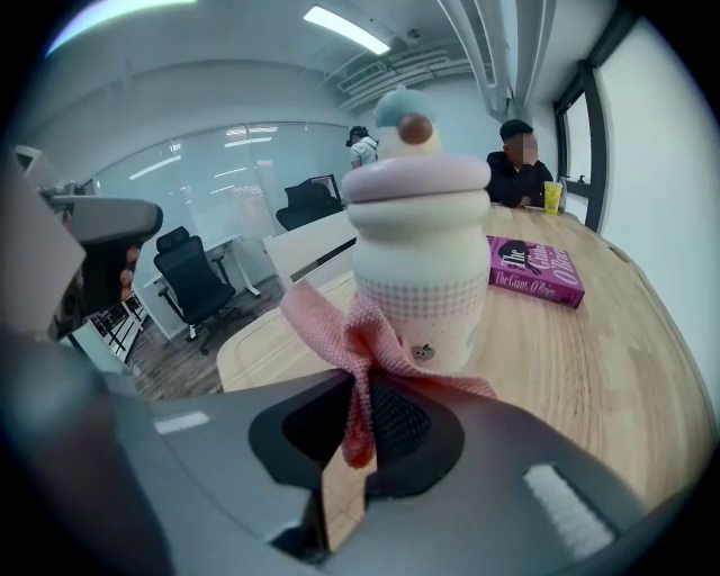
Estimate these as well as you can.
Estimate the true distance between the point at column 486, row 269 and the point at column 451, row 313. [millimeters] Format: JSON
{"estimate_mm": 25}

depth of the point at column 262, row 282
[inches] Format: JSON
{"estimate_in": 92.2}

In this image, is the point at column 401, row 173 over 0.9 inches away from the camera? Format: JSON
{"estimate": true}

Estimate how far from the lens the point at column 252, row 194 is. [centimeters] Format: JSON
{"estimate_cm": 204.8}

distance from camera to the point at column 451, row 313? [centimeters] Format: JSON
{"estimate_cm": 6.6}

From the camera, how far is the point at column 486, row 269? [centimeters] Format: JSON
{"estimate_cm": 6.4}

